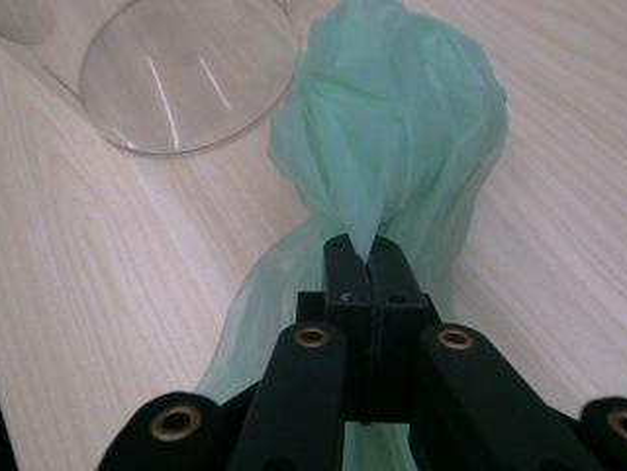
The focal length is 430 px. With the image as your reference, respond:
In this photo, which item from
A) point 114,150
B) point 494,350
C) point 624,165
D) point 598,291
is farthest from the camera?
point 114,150

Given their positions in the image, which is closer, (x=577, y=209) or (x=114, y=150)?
(x=577, y=209)

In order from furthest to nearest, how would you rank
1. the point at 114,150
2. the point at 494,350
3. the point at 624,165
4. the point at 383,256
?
the point at 114,150 > the point at 624,165 > the point at 383,256 > the point at 494,350

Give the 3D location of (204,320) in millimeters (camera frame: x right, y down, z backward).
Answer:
(-52, 41, -203)

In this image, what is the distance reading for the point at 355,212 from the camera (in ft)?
0.41

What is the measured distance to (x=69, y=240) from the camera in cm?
22.7

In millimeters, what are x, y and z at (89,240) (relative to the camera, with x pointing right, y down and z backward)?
(-119, 3, -225)

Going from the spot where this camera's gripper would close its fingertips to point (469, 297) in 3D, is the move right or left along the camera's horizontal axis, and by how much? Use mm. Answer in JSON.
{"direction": "right", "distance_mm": 63}

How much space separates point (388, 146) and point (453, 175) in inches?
1.09

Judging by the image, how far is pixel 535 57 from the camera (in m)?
0.24

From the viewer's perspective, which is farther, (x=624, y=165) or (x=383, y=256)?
(x=624, y=165)

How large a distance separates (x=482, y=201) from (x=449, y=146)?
7.2cm

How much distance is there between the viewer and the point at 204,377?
0.19 metres

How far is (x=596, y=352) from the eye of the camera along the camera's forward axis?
0.599 ft

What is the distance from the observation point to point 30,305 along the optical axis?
0.21 meters

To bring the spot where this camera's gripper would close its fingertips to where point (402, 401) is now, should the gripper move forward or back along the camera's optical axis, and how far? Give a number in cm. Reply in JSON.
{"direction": "back", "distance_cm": 3.1}

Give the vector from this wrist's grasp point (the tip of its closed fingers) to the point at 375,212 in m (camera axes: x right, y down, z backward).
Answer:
(0.008, -0.013, -0.010)

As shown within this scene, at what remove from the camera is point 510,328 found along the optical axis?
189 mm

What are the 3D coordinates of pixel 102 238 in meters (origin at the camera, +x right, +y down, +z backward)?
(-0.111, 0.001, -0.225)

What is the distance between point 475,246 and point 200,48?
203 millimetres

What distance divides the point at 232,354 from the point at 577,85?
231mm

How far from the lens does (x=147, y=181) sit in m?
0.24

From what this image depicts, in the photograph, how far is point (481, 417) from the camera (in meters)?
0.06

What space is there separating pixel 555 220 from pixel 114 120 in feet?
0.82

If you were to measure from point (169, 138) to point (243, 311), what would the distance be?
4.42 inches

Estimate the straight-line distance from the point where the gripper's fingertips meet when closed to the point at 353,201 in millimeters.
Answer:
22
